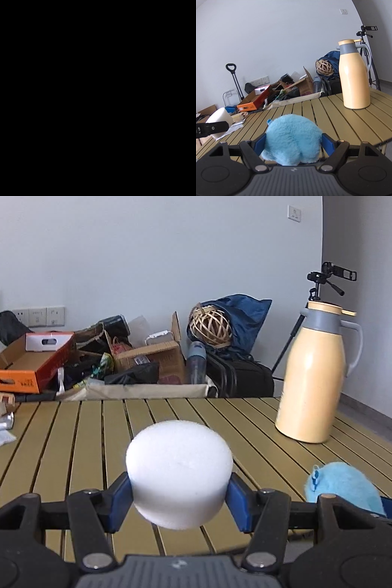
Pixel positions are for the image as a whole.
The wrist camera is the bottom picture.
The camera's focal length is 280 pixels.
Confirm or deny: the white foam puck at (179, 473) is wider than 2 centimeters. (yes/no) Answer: yes
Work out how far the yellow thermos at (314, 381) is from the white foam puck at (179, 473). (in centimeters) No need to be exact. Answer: 52
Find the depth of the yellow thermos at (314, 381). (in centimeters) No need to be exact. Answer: 55
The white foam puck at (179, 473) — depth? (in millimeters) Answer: 129
